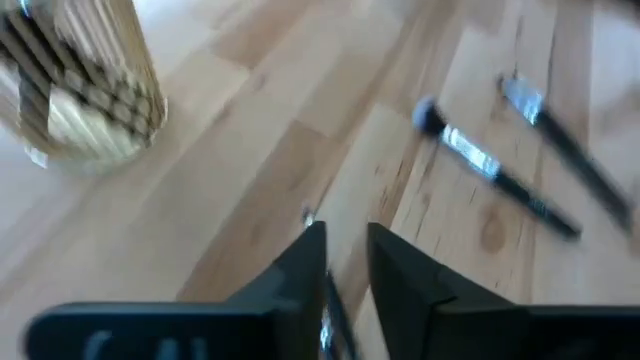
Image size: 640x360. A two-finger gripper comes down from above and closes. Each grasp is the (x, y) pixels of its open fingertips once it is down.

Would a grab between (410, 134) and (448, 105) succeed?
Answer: No

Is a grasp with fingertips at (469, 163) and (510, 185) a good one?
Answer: No

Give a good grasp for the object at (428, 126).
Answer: [[479, 189], [499, 160]]

